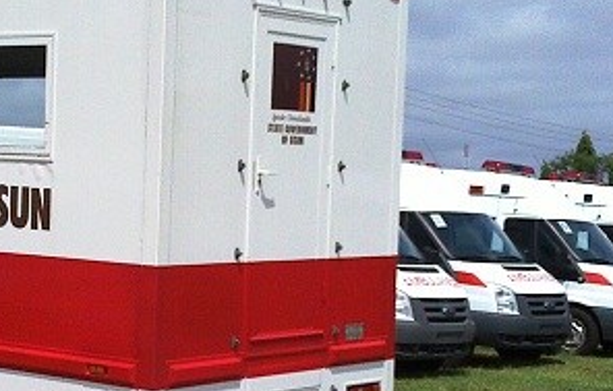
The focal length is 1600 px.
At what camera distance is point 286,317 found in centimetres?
1022

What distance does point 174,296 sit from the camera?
30.4ft

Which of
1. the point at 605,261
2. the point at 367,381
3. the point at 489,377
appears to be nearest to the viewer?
the point at 367,381

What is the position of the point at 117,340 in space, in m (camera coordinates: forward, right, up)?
(9.18, -1.10, -0.84)

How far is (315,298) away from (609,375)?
10.2 meters

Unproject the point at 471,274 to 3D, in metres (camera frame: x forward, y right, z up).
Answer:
(19.94, 2.03, -0.98)

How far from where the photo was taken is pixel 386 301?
1116 centimetres

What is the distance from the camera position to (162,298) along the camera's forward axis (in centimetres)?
913

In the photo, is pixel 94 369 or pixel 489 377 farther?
pixel 489 377

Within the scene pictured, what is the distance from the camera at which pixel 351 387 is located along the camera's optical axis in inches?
427

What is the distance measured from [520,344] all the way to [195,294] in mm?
10908

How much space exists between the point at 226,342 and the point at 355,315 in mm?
1457

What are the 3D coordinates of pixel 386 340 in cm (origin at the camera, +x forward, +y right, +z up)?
(1119, 56, -101)

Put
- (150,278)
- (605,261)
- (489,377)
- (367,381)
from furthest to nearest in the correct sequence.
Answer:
1. (605,261)
2. (489,377)
3. (367,381)
4. (150,278)

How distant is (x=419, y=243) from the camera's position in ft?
65.0

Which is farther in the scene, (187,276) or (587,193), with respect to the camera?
(587,193)

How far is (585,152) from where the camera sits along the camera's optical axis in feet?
238

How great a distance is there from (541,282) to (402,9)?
31.5 feet

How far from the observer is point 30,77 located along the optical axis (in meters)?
9.67

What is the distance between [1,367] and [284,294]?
1.86m

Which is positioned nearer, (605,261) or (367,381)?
(367,381)

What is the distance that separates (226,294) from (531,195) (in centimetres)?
1374

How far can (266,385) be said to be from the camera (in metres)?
10.0
